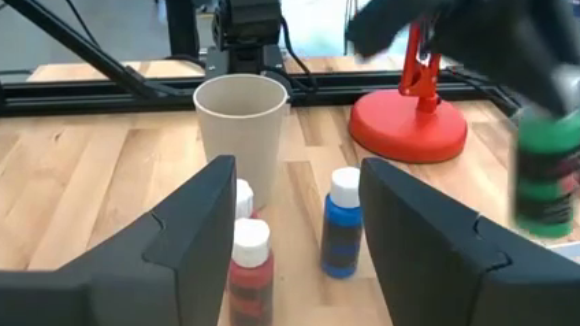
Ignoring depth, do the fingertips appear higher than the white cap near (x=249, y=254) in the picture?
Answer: yes
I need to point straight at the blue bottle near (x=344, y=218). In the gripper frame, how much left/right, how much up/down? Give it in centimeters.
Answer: right 5.3; down 13.4
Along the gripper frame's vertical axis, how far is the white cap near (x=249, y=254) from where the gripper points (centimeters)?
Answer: down 12.3
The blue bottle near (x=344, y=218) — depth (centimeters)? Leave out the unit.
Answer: 34.9
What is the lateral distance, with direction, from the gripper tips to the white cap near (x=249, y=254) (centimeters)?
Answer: left 1.9
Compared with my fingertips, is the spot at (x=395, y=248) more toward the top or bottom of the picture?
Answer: bottom
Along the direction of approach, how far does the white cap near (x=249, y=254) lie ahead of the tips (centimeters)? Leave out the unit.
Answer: 14.6
